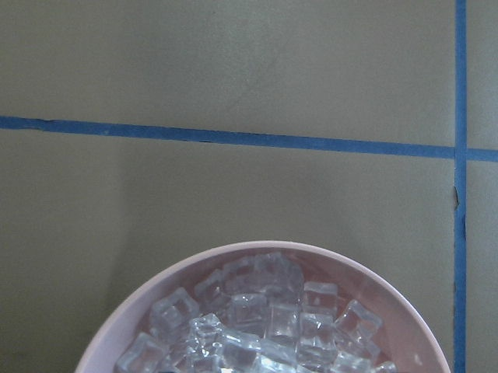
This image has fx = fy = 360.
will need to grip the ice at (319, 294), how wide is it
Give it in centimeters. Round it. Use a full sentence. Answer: The ice at (319, 294) measures 2 cm across.
